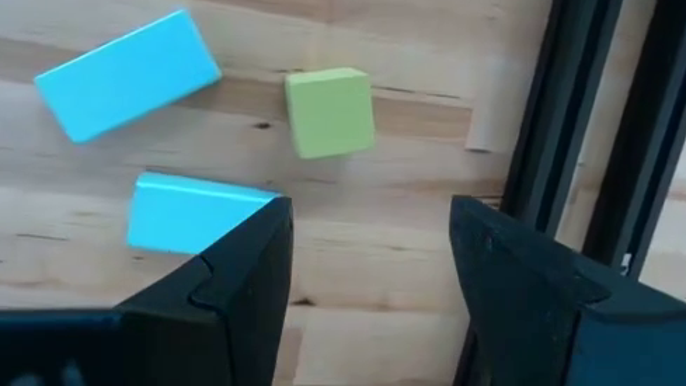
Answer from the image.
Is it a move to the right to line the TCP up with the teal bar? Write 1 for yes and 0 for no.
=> 0
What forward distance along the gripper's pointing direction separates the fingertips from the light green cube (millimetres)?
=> It's 71 mm.
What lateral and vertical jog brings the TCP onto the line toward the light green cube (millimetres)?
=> You'd go 12 mm to the left and 3 mm up.
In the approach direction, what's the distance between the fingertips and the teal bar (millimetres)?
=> About 74 mm along the axis.
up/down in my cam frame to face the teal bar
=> Go up.
